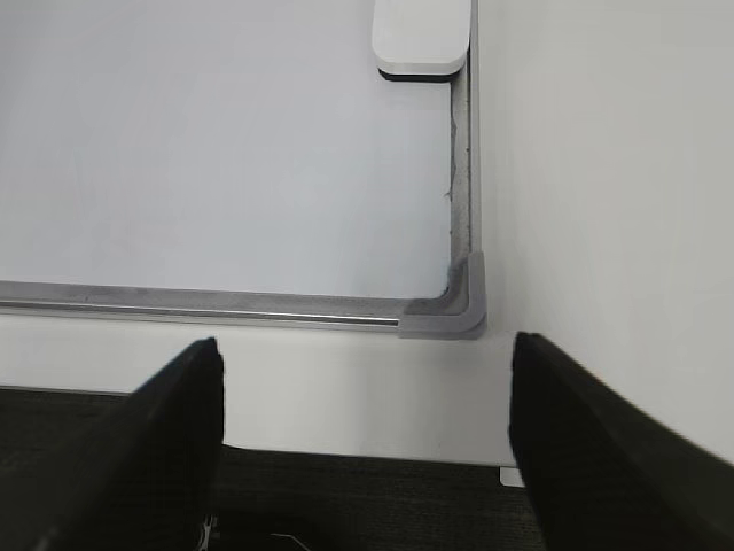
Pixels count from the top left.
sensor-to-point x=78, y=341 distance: 31.7 cm
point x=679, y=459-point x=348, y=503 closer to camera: point x=679, y=459
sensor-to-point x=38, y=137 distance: 36.6 cm
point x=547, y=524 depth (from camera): 10.2 cm
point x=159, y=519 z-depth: 8.5 cm
